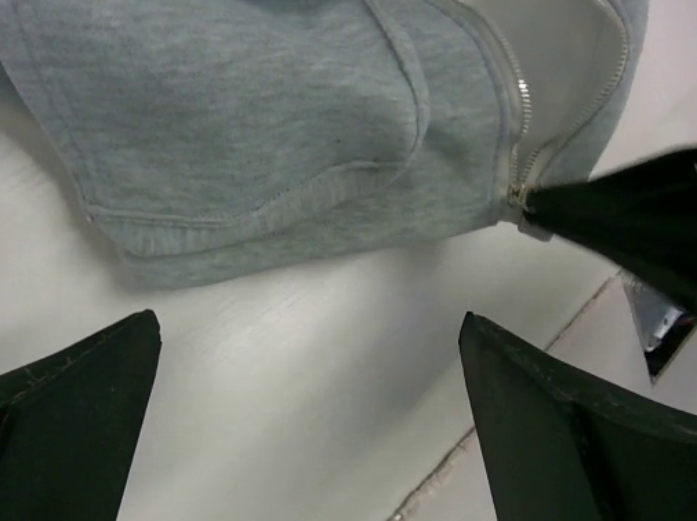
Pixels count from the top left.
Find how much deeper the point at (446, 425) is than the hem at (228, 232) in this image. About 14.8 cm
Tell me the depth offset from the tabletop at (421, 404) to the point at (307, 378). About -4.9 cm
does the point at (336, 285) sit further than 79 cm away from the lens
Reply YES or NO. NO
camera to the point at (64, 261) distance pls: About 24.6 cm
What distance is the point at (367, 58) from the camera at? About 23.5 cm
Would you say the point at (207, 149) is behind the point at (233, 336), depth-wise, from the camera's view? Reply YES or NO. NO
